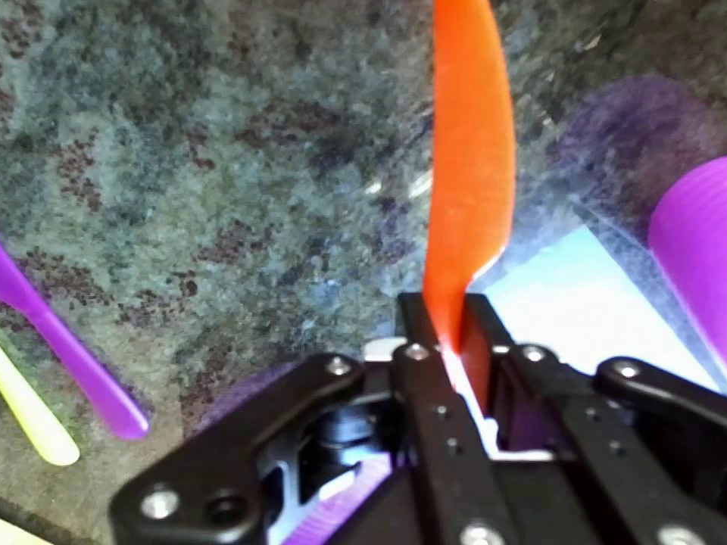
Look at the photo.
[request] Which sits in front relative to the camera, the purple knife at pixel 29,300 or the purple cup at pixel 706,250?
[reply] the purple cup
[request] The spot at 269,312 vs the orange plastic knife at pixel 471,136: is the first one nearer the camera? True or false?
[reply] false
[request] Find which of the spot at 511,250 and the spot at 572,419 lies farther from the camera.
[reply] the spot at 511,250
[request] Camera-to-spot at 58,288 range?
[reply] about 0.251 meters
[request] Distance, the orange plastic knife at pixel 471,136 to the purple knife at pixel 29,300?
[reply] about 0.213 meters
